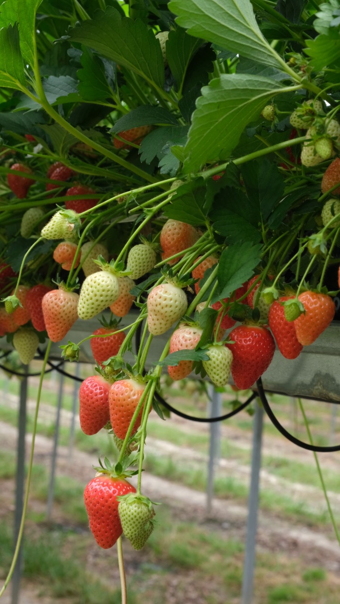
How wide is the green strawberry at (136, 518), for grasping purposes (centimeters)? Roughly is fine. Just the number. 2
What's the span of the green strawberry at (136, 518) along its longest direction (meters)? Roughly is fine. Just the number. 0.04
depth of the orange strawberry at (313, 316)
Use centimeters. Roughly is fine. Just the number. 57
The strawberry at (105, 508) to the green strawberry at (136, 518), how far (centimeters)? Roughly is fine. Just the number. 4
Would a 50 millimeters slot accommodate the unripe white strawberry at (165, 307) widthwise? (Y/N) Y
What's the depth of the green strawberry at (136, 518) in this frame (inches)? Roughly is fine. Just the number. 22
